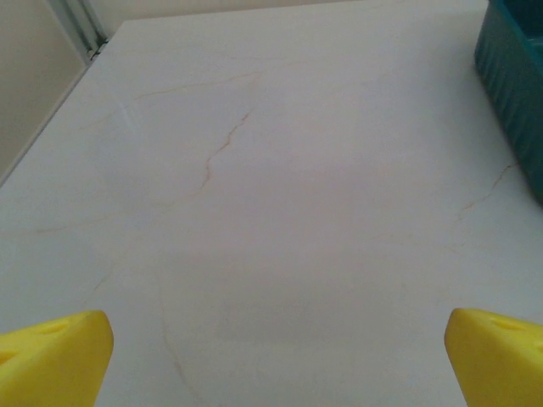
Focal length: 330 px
Q1. Along the gripper's pointing direction, would the smaller teal bin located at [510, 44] lie beyond a 40 centimetres advance? True or false?
A1. False

Q2. Does the smaller teal bin sit on the left-hand side of the gripper in this picture? True or false?
A2. False

Q3. From the hand camera, give the smaller teal bin's vertical offset from the gripper centerline. (in centimetres) Don't use digits.
A3. Seven centimetres up

